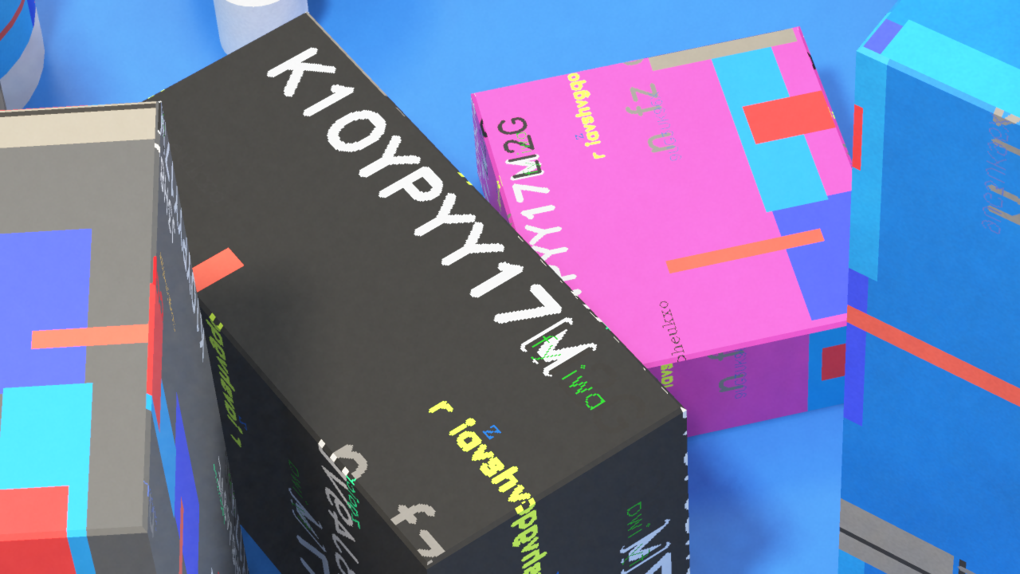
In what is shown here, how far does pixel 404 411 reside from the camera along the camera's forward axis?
0.711m

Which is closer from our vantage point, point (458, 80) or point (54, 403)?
point (54, 403)

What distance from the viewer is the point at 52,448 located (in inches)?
23.69

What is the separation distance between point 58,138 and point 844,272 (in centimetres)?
21.0

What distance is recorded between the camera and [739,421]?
798mm

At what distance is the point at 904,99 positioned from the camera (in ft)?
1.993

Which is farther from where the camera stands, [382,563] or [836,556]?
[836,556]

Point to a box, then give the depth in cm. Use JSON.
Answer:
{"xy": [402, 344], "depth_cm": 72.1}

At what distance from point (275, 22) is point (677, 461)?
192 mm

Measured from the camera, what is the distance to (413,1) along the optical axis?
2.901ft

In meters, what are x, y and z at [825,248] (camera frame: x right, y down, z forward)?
(0.068, -0.008, 0.793)

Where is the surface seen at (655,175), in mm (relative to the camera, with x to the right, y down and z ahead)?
(32, -24, 808)

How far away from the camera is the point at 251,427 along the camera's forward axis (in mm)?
743

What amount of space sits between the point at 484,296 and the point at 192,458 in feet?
0.281

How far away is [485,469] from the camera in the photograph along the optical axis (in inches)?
27.62

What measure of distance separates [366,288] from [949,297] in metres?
0.139

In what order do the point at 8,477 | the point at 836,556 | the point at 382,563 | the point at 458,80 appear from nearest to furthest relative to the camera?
the point at 8,477
the point at 382,563
the point at 836,556
the point at 458,80

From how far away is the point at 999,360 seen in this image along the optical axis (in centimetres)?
64.3
